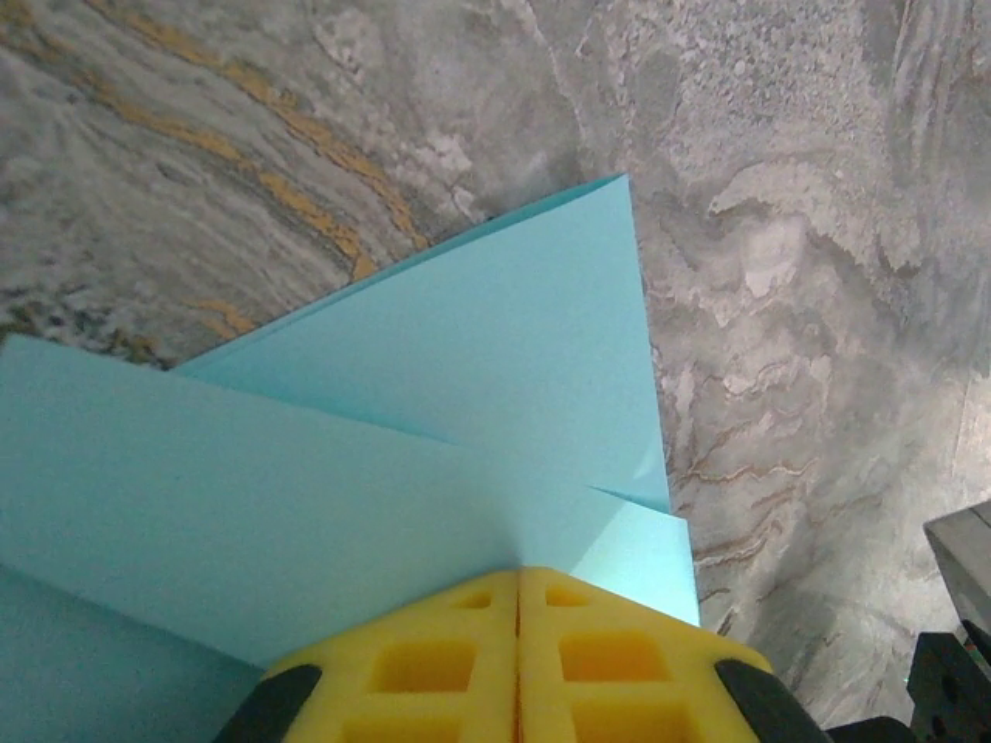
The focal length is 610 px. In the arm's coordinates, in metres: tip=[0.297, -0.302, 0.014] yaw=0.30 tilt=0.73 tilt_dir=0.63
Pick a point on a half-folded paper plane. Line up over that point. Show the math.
Half-folded paper plane: pixel (465, 403)
Spot straight below the gripper: (508, 598)
Offset right in the picture ≈ -0.011 m
Offset up in the picture ≈ 0.034 m
Picture right, in the arm's axes = (cos(yaw), sin(yaw)) = (cos(0.30), sin(0.30)) = (0.955, 0.296)
Picture up, in the arm's axes = (-sin(yaw), cos(yaw)) = (-0.296, 0.955)
Move = offset right · picture right + offset up · picture up = -0.011 · (0.955, 0.296) + 0.034 · (-0.296, 0.955) = (-0.021, 0.029) m
New position = tip + move = (0.297, -0.302) + (-0.021, 0.029) = (0.276, -0.273) m
Length of the move = √((-0.021)² + 0.029²) = 0.036 m
Lined up to begin with (within 0.02 m)? 0.036 ≥ 0.02, so no
